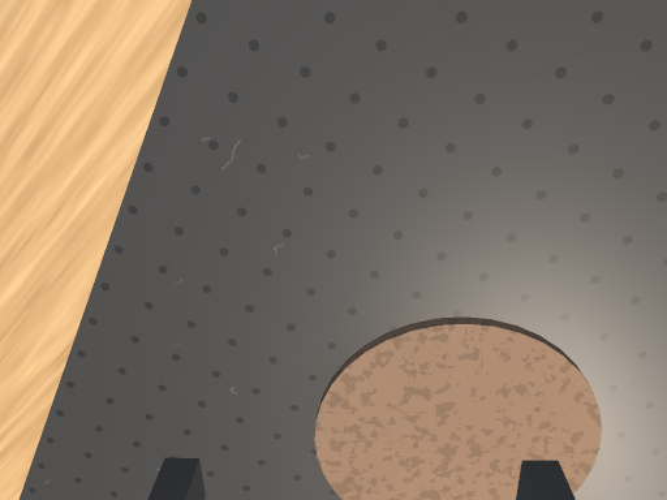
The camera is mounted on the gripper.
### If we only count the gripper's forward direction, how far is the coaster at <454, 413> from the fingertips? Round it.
4 centimetres.

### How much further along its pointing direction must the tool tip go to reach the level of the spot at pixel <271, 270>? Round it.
4 centimetres.

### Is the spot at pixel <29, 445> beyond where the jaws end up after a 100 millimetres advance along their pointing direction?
No.

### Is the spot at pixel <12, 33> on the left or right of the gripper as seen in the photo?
Left.

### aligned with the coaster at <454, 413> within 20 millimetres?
No.

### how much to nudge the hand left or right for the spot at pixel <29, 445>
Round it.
12 centimetres to the left.

